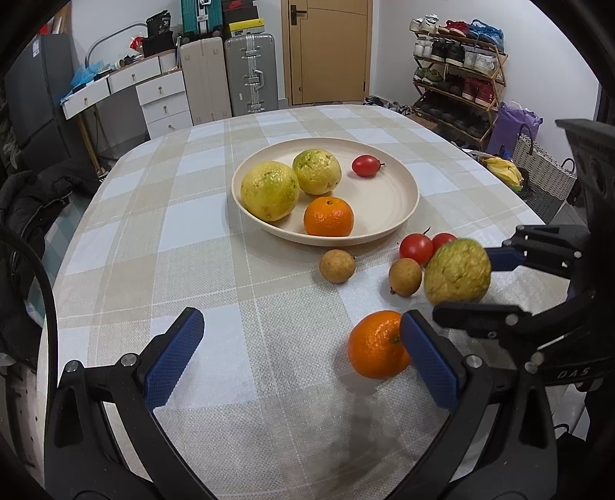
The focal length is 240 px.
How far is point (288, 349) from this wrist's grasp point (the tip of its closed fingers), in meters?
0.04

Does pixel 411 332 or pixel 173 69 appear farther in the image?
pixel 173 69

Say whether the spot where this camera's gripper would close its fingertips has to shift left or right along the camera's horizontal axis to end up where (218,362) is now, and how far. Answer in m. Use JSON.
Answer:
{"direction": "left", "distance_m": 0.055}

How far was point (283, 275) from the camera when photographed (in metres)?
0.19

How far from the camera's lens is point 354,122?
1.425ft

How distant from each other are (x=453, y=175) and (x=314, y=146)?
8.56 inches

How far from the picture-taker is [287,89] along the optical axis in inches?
78.16

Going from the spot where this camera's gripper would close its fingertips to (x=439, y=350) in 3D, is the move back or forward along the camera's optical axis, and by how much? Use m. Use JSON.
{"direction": "back", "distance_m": 0.060}

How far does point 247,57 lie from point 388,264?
5.665 ft

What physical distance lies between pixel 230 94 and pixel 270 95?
11.61 inches

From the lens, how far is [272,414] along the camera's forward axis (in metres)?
0.11

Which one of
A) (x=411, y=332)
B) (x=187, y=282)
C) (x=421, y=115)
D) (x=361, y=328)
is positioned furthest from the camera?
(x=421, y=115)

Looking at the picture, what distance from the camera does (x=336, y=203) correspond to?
0.617 ft

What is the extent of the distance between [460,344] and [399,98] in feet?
7.96

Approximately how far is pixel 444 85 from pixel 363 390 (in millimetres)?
1777

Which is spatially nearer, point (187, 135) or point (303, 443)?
point (303, 443)

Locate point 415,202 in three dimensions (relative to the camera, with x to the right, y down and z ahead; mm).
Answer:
(111, -36, 207)

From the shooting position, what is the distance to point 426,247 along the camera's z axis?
0.559ft

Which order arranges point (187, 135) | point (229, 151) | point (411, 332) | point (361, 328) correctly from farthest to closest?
point (187, 135), point (229, 151), point (361, 328), point (411, 332)

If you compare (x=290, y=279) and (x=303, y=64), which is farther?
(x=303, y=64)

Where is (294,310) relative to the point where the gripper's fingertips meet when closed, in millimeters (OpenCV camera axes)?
(-5, 15, 33)

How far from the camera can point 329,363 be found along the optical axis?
13.6 cm

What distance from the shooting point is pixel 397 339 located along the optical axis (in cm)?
11.2

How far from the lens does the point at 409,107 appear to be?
165.4 cm

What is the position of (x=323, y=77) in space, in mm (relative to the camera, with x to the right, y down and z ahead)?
(227, -1664, 1982)

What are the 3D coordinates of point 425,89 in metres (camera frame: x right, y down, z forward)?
(0.994, -1.213, 1.403)

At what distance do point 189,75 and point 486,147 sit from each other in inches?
81.69
